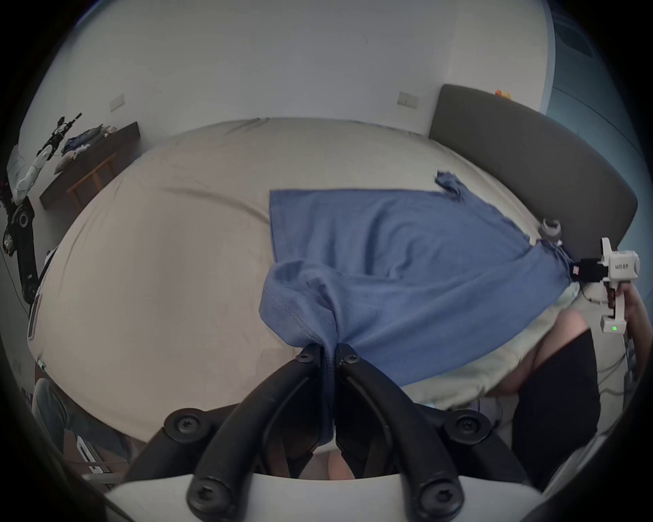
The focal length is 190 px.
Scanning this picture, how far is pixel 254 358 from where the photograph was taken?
0.170 m

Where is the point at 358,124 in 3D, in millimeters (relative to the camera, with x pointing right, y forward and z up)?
(201, 1009, 860)

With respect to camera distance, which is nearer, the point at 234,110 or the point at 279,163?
the point at 279,163

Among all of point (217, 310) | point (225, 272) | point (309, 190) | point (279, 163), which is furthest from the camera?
point (279, 163)

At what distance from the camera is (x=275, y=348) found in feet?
0.590

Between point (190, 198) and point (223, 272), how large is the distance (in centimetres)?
25.2

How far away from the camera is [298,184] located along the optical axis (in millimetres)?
396

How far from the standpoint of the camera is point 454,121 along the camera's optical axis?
2.908ft

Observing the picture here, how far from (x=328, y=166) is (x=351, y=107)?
98.1cm

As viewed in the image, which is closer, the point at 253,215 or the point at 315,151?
the point at 253,215

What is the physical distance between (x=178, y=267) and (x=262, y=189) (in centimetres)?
23.4

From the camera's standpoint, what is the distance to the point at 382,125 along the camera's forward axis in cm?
114.6

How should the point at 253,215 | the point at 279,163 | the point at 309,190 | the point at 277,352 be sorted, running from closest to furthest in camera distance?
1. the point at 277,352
2. the point at 253,215
3. the point at 309,190
4. the point at 279,163

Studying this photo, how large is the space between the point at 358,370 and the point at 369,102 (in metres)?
1.502

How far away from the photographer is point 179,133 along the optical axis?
0.888 m

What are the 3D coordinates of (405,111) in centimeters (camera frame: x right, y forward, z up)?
(58.1, 106.5, 111.0)

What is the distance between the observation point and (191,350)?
163 mm

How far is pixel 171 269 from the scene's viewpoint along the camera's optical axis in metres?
0.228

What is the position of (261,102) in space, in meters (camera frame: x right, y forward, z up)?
(-0.416, 0.916, 1.017)

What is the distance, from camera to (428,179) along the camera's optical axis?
0.505 meters

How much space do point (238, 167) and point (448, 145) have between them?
4.391ft

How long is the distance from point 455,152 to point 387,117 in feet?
1.760

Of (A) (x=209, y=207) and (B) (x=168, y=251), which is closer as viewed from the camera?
(B) (x=168, y=251)
